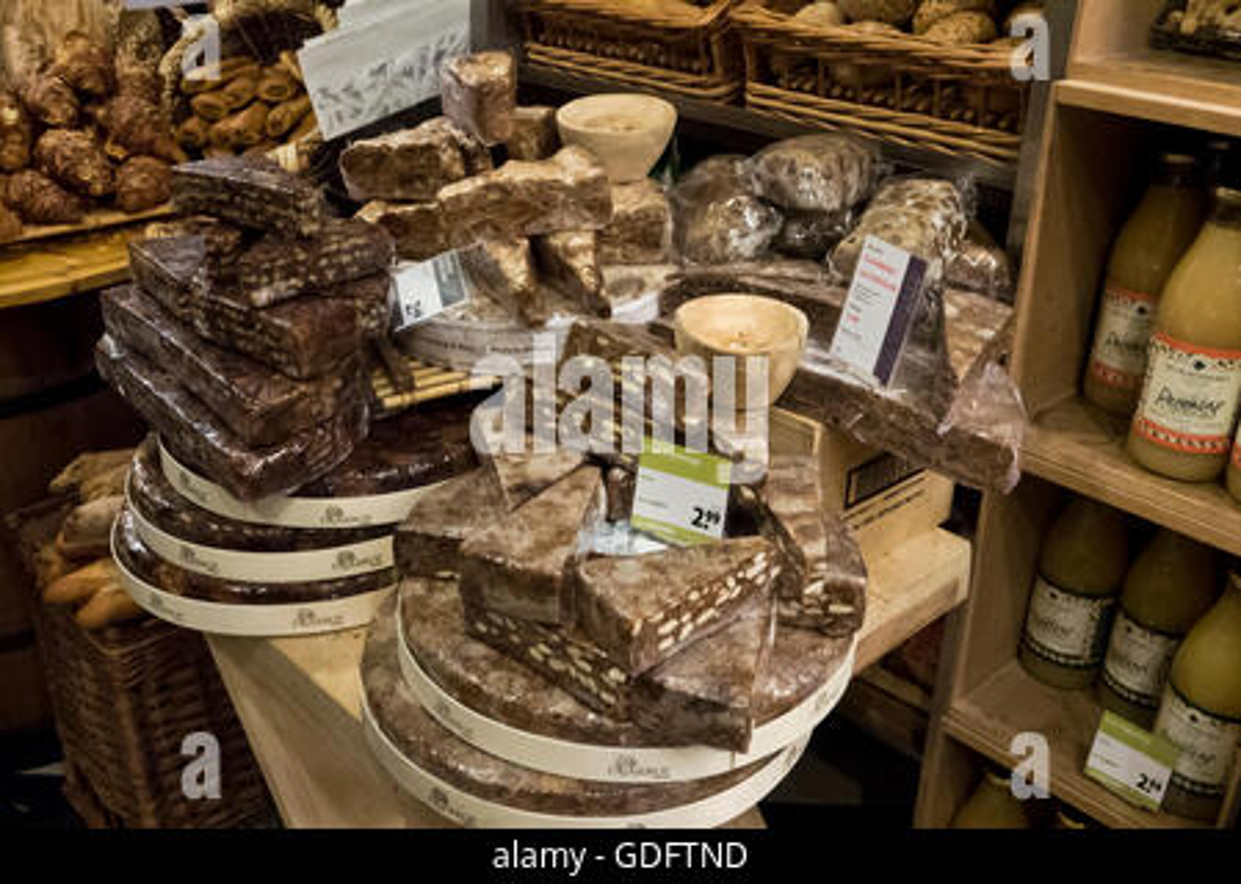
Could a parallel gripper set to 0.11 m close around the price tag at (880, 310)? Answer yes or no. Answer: yes
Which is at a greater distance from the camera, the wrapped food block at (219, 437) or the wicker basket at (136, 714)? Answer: the wicker basket
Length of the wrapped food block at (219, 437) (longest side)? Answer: 0.2 m
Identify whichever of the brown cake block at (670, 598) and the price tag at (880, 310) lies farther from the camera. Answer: the price tag
